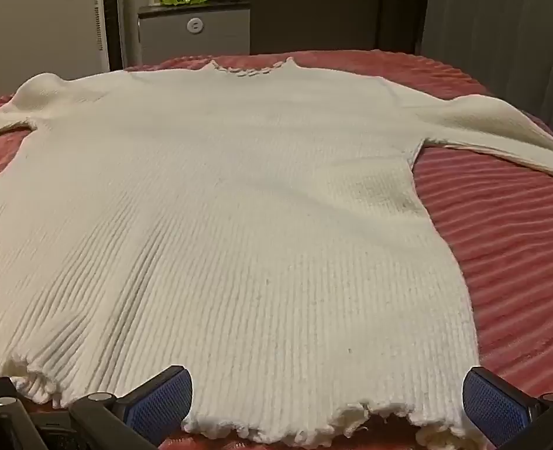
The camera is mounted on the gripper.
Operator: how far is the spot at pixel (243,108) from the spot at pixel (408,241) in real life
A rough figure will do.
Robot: 26 centimetres
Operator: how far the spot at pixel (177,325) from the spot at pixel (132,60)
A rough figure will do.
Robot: 159 centimetres
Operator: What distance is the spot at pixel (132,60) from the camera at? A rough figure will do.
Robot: 154 centimetres
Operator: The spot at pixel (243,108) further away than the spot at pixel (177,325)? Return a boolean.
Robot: true
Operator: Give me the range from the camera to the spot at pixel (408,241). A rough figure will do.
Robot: 24 centimetres
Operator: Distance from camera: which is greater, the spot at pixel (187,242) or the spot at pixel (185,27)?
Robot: the spot at pixel (185,27)
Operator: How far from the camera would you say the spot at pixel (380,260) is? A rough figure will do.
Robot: 23 centimetres
